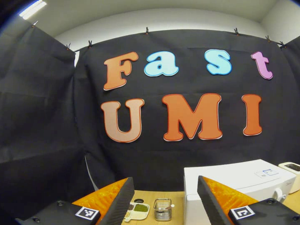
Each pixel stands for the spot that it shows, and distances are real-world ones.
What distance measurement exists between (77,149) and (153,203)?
66.5 centimetres

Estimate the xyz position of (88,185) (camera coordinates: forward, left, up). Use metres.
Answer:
(0.822, 0.512, -0.638)

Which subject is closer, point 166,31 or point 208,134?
point 208,134

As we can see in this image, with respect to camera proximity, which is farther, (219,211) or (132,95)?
(132,95)

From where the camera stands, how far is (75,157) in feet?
2.630

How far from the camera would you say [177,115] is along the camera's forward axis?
803 mm

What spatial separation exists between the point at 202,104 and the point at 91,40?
1.359 m

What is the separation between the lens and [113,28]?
3.719ft

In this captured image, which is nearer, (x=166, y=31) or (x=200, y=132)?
(x=200, y=132)

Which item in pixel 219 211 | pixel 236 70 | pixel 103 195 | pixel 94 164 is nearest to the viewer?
pixel 219 211

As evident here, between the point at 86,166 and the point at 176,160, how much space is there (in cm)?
69.3

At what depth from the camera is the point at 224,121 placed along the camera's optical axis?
75.0 centimetres

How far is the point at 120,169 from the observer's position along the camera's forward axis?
0.856 meters

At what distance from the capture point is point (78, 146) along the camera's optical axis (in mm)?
857

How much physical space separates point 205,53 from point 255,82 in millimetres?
443

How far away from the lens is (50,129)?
67.4 cm

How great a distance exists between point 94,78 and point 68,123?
439 millimetres

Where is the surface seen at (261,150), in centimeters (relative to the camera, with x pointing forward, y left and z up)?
(66.8, -79.8, -29.5)

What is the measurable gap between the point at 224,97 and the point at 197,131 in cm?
31.7

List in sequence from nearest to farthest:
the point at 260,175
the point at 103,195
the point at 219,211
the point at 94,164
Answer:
the point at 219,211 < the point at 103,195 < the point at 260,175 < the point at 94,164

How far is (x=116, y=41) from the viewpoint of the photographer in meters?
1.055

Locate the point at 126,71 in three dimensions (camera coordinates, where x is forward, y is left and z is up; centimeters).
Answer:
(93.1, 17.5, 34.3)

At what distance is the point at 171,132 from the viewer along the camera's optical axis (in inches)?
31.56
